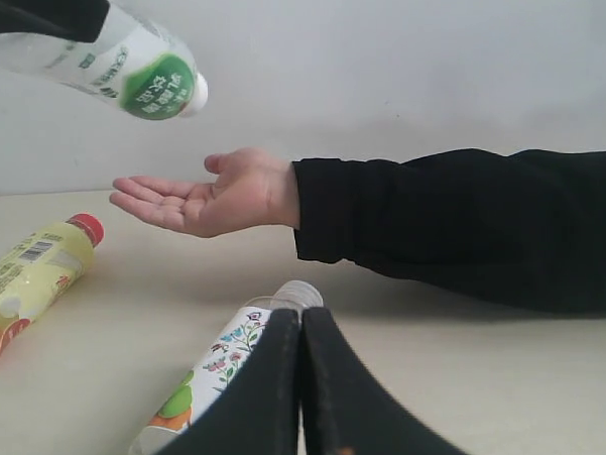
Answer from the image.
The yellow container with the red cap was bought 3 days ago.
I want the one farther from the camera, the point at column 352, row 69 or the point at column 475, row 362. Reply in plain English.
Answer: My answer is the point at column 352, row 69.
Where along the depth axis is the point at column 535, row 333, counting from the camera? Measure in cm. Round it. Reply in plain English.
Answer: Its depth is about 42 cm.
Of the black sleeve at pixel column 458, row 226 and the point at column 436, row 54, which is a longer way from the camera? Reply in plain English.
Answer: The point at column 436, row 54 is farther.
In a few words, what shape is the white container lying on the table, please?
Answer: Roughly cylindrical.
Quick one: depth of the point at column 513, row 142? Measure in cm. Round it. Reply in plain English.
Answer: 68 cm.
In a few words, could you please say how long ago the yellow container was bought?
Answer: 3 days ago.
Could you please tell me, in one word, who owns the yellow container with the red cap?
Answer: Unknown.
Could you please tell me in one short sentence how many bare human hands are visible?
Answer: There is one bare human hand visible.
